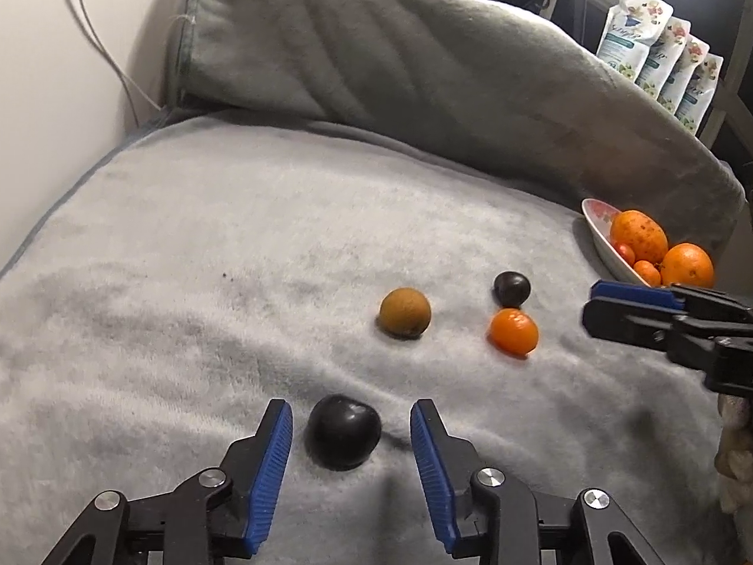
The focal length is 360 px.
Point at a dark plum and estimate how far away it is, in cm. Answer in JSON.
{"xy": [344, 438], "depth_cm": 12.1}
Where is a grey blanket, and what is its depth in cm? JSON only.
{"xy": [152, 290], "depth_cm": 16.2}
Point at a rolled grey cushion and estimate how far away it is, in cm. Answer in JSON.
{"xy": [418, 66], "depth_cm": 28.2}
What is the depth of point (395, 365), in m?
0.164
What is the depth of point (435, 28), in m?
0.252
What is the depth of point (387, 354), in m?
0.167
